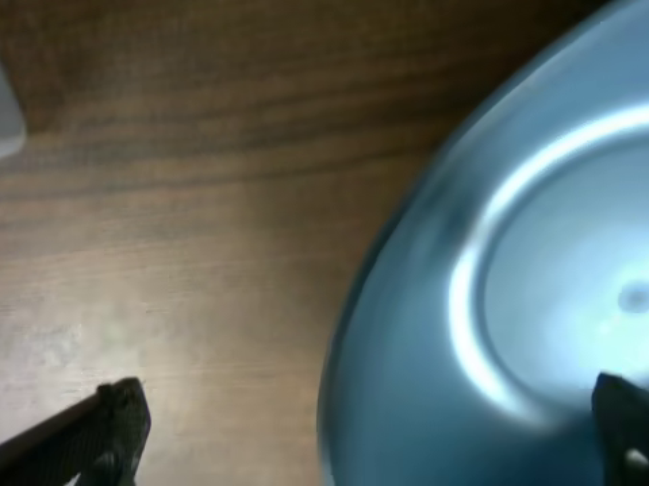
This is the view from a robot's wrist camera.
What's the range from the camera to the surface at (93, 230)?
A) 259 mm B) 89 mm C) 53 mm D) 152 mm
D
how far between the surface at (357, 243) and the surface at (131, 232)
A) 75 mm B) 128 mm C) 367 mm D) 216 mm
A
how far away is the surface at (595, 205) from the camera in this shot
A) 118 mm B) 20 mm C) 65 mm D) 36 mm
A
Would you say the surface at (131, 232) is behind the surface at (116, 450), depth-wise, from the camera's view?
A) Yes B) No
A
Along the viewing direction, how far away is the surface at (514, 262)?
A) 128 mm B) 67 mm C) 244 mm D) 35 mm
A
